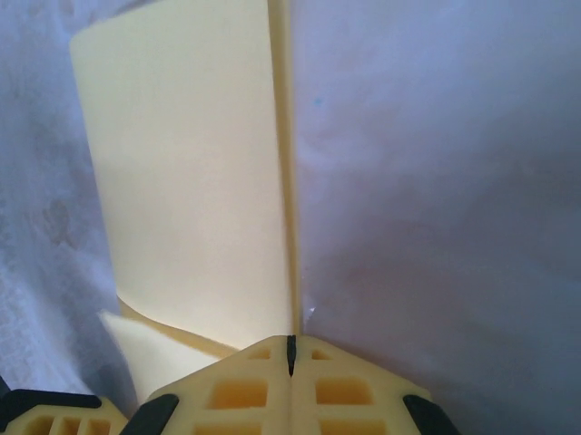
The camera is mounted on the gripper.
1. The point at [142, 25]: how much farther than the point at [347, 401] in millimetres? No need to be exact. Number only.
44
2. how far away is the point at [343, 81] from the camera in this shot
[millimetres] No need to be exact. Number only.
76
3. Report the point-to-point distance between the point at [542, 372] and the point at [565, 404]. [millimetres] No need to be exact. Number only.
6
